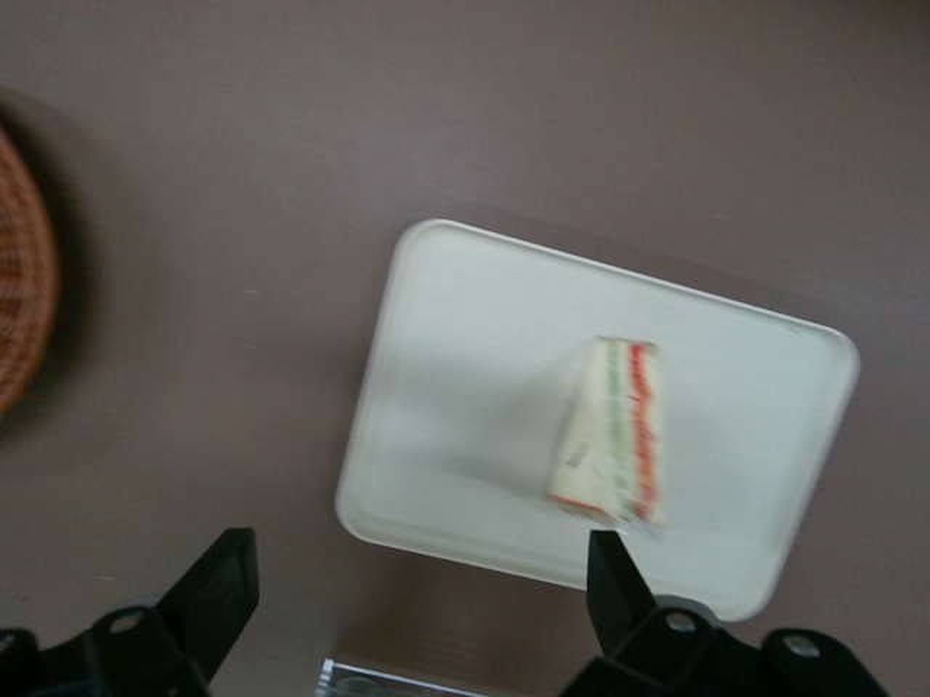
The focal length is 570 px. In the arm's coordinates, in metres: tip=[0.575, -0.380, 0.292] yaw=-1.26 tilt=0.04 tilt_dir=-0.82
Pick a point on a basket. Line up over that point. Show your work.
Basket: pixel (26, 246)
Where the gripper would land: (438, 368)
Offset right in the picture ~ -0.271 m
Offset up in the picture ~ 0.098 m
Picture right, in the arm's axes = (cos(yaw), sin(yaw)) = (cos(-1.26), sin(-1.26)) = (0.306, -0.952)
Picture up, in the arm's axes = (-sin(yaw), cos(yaw)) = (0.952, 0.306)
Move = offset right * picture right + offset up * picture up = -0.271 * (0.306, -0.952) + 0.098 * (0.952, 0.306) = (0.010, 0.288) m
Target = tip + move = (0.575, -0.380) + (0.010, 0.288) = (0.585, -0.092) m
Distance to move = sqrt(0.010**2 + 0.288**2) = 0.288 m
Lined up to begin with (within 0.02 m)? 0.288 >= 0.02, so no
